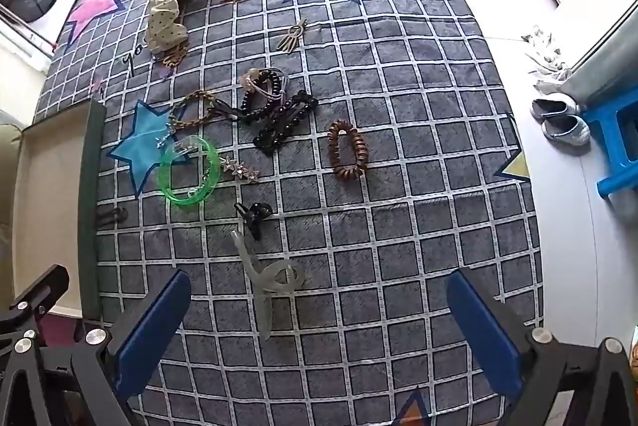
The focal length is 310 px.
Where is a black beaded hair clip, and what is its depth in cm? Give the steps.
Location: (283, 122)
Edge pixels: (259, 149), (308, 94)
Span in pixels = sqrt((308 - 259)**2 + (149 - 94)**2) = 74 px
Actual span ~ 8.1 cm
Distance = focal length * actual span / span in pixels = 310 * 8.1 / 74 = 33.9 cm
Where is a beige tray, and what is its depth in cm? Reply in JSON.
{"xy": [60, 149], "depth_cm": 35.0}
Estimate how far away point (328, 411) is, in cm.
25.2
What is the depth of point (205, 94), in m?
0.34
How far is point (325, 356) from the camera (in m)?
0.27
